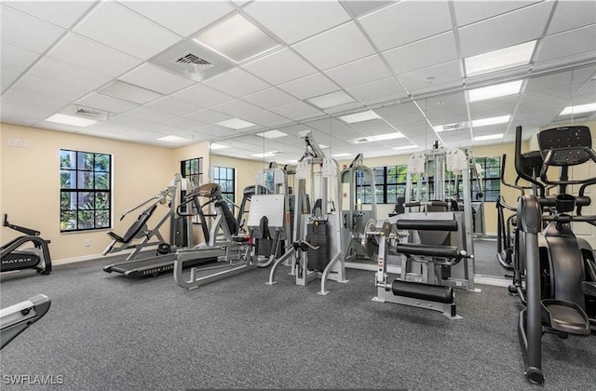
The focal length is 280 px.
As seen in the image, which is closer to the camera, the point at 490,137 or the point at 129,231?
the point at 129,231

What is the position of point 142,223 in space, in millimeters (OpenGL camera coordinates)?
(-2945, -536, -5301)

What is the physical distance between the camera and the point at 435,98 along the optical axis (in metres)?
4.39

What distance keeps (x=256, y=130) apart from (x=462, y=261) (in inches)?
185

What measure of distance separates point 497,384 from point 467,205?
8.00ft

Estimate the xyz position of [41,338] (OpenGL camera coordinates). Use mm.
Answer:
(-2326, -1296, -2545)

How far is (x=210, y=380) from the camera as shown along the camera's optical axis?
1.93m

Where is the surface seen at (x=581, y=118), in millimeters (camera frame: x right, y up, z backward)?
(4031, 1092, -3990)

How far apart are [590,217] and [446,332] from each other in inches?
56.6

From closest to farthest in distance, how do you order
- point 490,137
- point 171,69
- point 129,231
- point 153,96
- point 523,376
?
point 523,376
point 171,69
point 153,96
point 129,231
point 490,137

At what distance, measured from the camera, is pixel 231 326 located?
9.02 ft

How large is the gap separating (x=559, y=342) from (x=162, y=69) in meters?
4.82

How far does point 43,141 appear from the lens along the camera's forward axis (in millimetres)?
5746

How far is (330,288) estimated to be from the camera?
3926 millimetres

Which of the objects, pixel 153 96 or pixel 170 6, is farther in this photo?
pixel 153 96

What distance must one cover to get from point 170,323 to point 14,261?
3.75 m

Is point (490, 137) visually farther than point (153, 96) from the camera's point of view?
Yes

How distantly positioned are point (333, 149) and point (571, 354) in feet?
18.5

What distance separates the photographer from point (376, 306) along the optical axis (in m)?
3.21

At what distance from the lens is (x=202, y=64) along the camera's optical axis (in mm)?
3309

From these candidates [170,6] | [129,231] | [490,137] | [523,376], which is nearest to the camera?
[523,376]

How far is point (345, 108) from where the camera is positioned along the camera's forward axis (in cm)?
497

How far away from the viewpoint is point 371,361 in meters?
2.12
